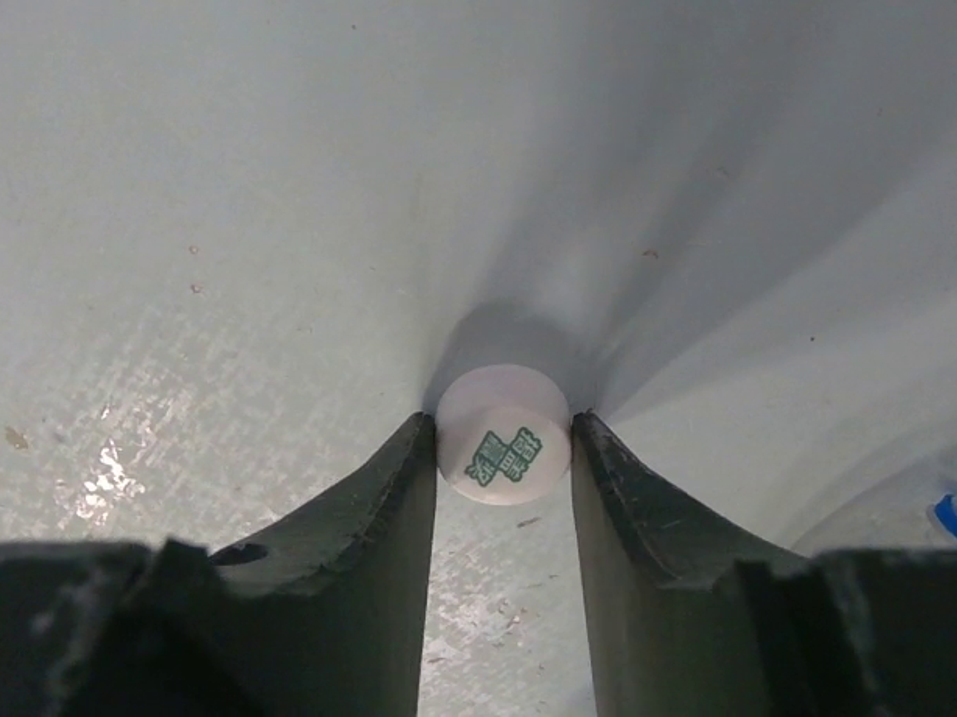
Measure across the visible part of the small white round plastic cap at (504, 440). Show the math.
True size ≈ 3.1 cm
Opposite edges: (504, 365), (504, 504)
Size in the image = 504 - 365 = 139 px
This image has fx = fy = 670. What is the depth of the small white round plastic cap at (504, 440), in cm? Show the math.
Depth = focal length × true size / size in the image = 670 × 3.1 / 139 = 14.9 cm
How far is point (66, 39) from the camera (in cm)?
10.7
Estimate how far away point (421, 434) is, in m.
0.13
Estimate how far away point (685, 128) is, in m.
0.12
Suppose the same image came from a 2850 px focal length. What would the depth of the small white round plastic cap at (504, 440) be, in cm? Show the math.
Depth = focal length × true size / size in the image = 2850 × 3.1 / 139 = 63.6 cm
